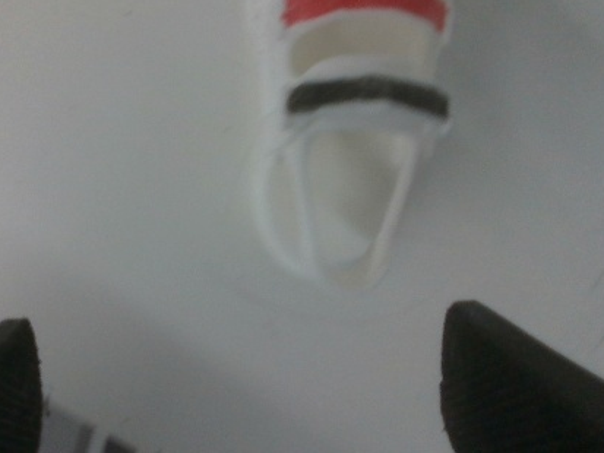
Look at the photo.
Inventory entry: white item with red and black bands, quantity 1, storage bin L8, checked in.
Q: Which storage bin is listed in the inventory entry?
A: Bin L8
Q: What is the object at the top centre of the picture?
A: A white shoe-like item
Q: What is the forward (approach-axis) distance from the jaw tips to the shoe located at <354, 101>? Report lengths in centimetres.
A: 5.1 cm
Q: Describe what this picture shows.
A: A blurry close-up shows a white, open shoe-like item with a red band and a black band on a pale grey surface, with dark gripper fingers at the lower edges.
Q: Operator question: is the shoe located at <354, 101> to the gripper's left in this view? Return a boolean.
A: false
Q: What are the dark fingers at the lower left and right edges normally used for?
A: They are used for gripping and picking up objects.
